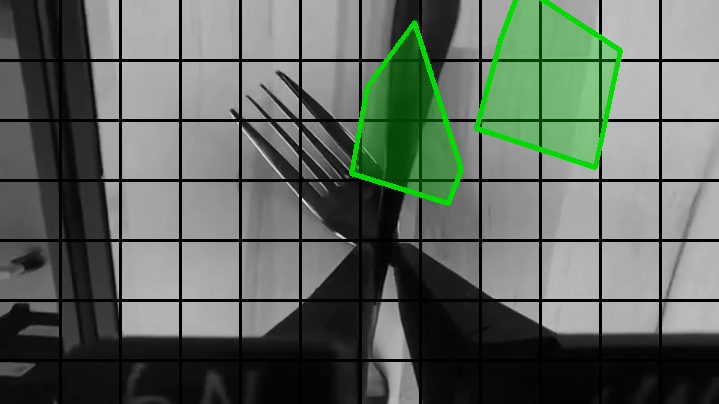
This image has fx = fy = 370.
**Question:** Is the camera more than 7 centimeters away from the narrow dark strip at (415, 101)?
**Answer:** yes

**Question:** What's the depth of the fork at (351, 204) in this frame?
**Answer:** Close to 10.5 centimeters.

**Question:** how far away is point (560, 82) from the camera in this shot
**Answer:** 9.9 centimeters, roughly.

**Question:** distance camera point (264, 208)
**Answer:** 10.9 centimeters.

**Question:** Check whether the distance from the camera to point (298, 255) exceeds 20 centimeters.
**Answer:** no

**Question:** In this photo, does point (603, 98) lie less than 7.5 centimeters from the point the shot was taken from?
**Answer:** no

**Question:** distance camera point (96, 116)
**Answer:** The camera is 10.7 centimeters from point (96, 116).

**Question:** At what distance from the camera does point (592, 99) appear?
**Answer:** Approximately 10.0 centimeters.

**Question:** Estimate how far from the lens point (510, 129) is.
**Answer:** 10.1 centimeters.

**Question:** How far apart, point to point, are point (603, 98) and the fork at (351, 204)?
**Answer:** About 7.6 centimeters.

